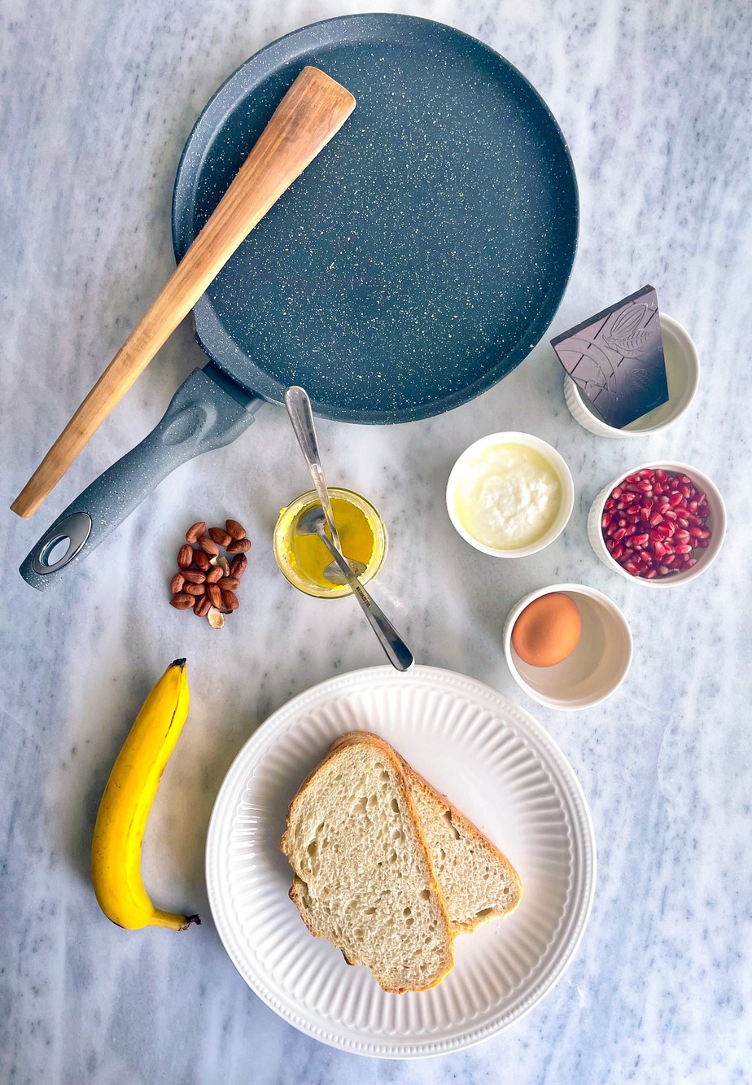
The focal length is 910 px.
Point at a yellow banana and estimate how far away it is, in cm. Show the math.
Position in the image: (137, 807)
Edge pixels: (117, 925), (176, 660)
Span in pixels = √((176 − 117)² + (925 − 660)²) = 271 px
Real span ≈ 18.9 cm
Depth = focal length × real span ÷ span in pixels = 910 × 18.9 ÷ 271 = 63.5 cm
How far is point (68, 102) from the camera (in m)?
0.656
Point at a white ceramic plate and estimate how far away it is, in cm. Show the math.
Position in the image: (480, 787)
Edge pixels: (249, 986), (555, 745)
Span in pixels = √((555 − 249)² + (986 − 745)²) = 390 px
Real span ≈ 27.4 cm
Depth = focal length × real span ÷ span in pixels = 910 × 27.4 ÷ 390 = 63.9 cm
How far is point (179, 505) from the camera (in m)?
0.663
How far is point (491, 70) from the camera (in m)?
0.616
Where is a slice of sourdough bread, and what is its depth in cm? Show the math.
Position in the image: (369, 867)
Edge pixels: (330, 750), (408, 989)
Span in pixels = √((408 − 330)² + (989 − 750)²) = 251 px
Real span ≈ 17.3 cm
Depth = focal length × real span ÷ span in pixels = 910 × 17.3 ÷ 251 = 62.7 cm
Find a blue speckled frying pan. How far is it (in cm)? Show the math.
Position in the image: (360, 250)
Edge pixels: (51, 584), (520, 76)
Span in pixels = √((520 − 51)² + (584 − 76)²) = 691 px
Real span ≈ 47.3 cm
Depth = focal length × real span ÷ span in pixels = 910 × 47.3 ÷ 691 = 62.3 cm
